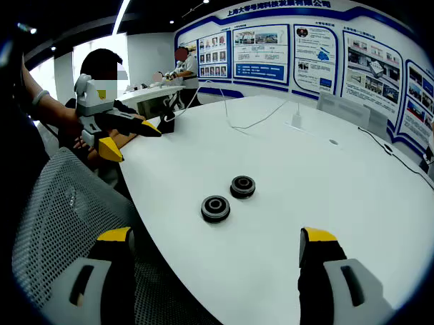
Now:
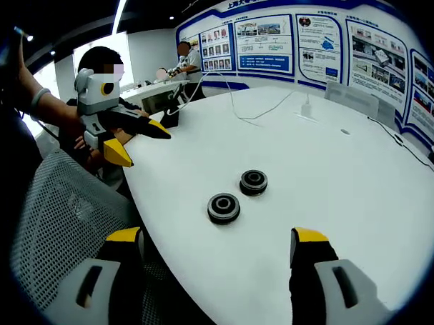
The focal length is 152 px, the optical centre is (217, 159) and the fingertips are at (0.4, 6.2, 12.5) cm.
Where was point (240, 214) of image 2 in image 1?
[230, 214]
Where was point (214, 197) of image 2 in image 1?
[207, 198]
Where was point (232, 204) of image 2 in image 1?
[223, 205]
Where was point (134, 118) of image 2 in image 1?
[128, 120]
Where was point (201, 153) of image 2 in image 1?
[195, 158]
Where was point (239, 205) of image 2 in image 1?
[229, 206]
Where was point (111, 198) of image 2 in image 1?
[110, 196]
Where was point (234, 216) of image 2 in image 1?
[224, 216]
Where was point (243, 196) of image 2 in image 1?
[233, 199]
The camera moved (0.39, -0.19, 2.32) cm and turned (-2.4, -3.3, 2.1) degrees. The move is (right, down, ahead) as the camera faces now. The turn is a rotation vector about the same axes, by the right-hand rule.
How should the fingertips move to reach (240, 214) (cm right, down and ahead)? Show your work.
Match in image 1: (230, 214)
Lens distortion: small
With the camera's turn undone = (230, 214) rotated by (2.4, 3.3, -2.1) degrees = (241, 207)
Shift in y = 207 - 214 = -7 px, too small to triangulate
Estimated depth ~ 19.8 cm
Right of the camera ~ 3.2 cm
Down from the camera ~ 7.6 cm
From the fingertips = (right, down, depth) - fingertips = (3.2, 7.6, 19.8) - (0.4, 6.2, 12.5) = (2.8, 1.4, 7.3) cm
If I closed now, would that point be between the fingertips? no
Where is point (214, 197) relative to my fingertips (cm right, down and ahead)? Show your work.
Match in image 1: (207, 198)
Lens distortion: small
With the camera's turn undone = (207, 198) rotated by (2.4, 3.3, -2.1) degrees = (217, 191)
Shift in y = 191 - 197 = -6 px, too small to triangulate
Estimated depth ~ 20.3 cm
Right of the camera ~ -0.3 cm
Down from the camera ~ 5.2 cm
From the fingertips = (right, down, depth) - fingertips = (-0.3, 5.2, 20.3) - (0.4, 6.2, 12.5) = (-0.7, -1.0, 7.8) cm
If I closed now, would that point be between the fingertips? no
